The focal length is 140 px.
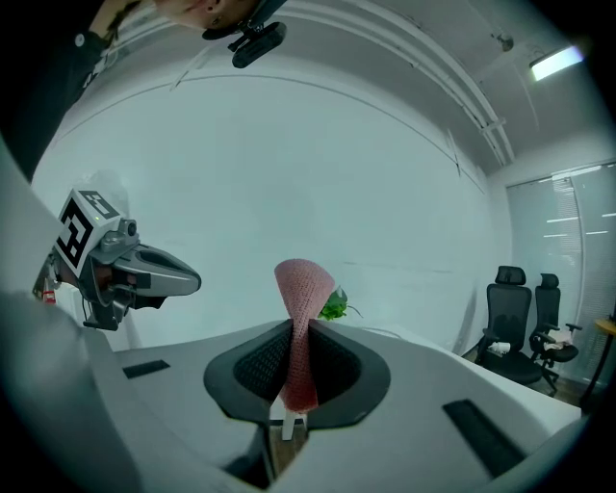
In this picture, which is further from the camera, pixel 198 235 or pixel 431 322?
pixel 431 322

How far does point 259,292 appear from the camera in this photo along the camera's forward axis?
0.578m

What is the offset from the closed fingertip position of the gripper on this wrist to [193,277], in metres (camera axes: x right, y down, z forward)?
(-0.142, -0.012, 0.054)

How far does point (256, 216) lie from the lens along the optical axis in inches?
23.17

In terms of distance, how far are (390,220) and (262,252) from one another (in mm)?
678

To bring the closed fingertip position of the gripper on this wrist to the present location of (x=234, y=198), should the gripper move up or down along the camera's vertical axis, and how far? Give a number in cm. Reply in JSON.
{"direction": "up", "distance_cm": 25.9}

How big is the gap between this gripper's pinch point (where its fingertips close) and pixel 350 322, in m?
0.671

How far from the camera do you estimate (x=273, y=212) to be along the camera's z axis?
1.982ft

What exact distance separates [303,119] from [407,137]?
795mm

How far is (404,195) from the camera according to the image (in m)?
0.764

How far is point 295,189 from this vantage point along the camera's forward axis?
627 millimetres

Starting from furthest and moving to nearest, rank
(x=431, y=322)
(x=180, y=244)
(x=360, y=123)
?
(x=431, y=322) > (x=360, y=123) > (x=180, y=244)

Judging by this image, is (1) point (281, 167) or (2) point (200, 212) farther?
(1) point (281, 167)

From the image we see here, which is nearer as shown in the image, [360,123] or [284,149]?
[284,149]

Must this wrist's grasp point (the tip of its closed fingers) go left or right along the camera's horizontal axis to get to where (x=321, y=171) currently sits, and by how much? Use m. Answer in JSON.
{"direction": "right", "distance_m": 0.075}

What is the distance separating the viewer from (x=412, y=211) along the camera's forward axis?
0.774 metres

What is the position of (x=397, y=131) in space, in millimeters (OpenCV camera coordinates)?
(638, -825, 781)

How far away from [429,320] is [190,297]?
1451 millimetres

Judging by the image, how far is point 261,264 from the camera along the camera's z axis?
1.922ft

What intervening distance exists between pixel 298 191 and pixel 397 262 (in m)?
0.641

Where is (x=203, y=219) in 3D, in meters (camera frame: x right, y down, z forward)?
(-0.446, -0.118, 0.539)

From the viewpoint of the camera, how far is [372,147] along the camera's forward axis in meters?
0.724

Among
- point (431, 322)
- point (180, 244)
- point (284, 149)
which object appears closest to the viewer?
point (180, 244)

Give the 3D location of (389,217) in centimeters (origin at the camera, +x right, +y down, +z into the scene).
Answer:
(44.8, -16.2, 73.0)

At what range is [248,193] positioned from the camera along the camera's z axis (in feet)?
1.915

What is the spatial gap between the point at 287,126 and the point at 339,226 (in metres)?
0.584

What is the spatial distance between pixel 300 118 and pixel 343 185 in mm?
441
